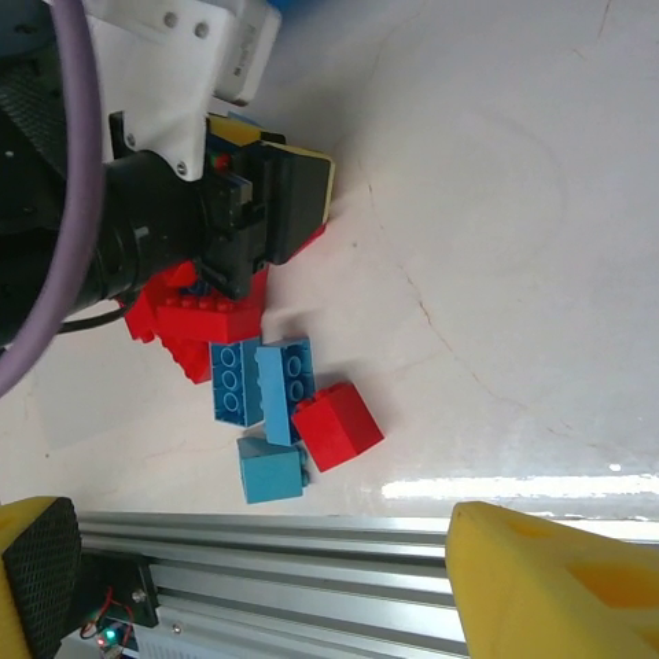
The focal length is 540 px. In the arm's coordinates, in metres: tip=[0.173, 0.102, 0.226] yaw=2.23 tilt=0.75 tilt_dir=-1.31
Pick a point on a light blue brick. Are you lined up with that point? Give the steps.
Light blue brick: pixel (272, 470)
Spot straight below the gripper: (554, 333)
Offset right in the picture ≈ -0.152 m
Offset up in the picture ≈ -0.109 m
Picture right, in the arm's axes = (cos(yaw), sin(yaw)) = (cos(2.23), sin(2.23)) = (-0.612, 0.790)
Picture up, in the arm's axes = (-sin(yaw), cos(yaw)) = (-0.790, -0.612)
Move = offset right × picture right + offset up × picture up = -0.152 × (-0.612, 0.790) + (-0.109) × (-0.790, -0.612) = (0.179, -0.053) m
New position = tip + move = (0.173, 0.102) + (0.179, -0.053) = (0.352, 0.049) m
Distance to move = √(0.179² + (-0.053)²) = 0.187 m
Lined up (within 0.02 m)? 0.187 ≥ 0.02, so no
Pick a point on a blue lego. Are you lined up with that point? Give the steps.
Blue lego: pixel (287, 383)
Spot straight below the gripper: (554, 333)
Offset right in the picture ≈ -0.140 m
Offset up in the picture ≈ -0.047 m
Picture right, in the arm's axes = (cos(yaw), sin(yaw)) = (cos(2.23), sin(2.23)) = (-0.612, 0.790)
Picture up, in the arm's axes = (-sin(yaw), cos(yaw)) = (-0.790, -0.612)
Move = offset right × picture right + offset up × picture up = -0.140 × (-0.612, 0.790) + (-0.047) × (-0.790, -0.612) = (0.123, -0.082) m
New position = tip + move = (0.173, 0.102) + (0.123, -0.082) = (0.296, 0.020) m
Distance to move = √(0.123² + (-0.082)²) = 0.148 m
Lined up (within 0.02 m)? 0.148 ≥ 0.02, so no
